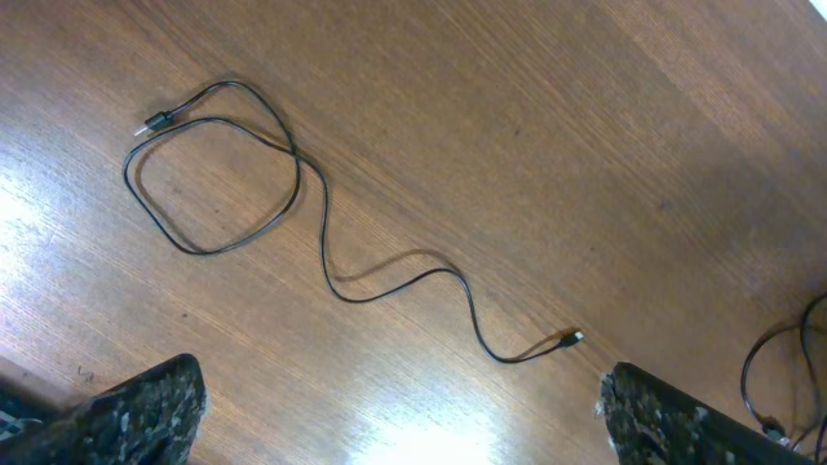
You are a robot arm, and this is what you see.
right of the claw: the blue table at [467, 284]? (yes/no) No blue table in view, so I can't say.
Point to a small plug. [573, 339]
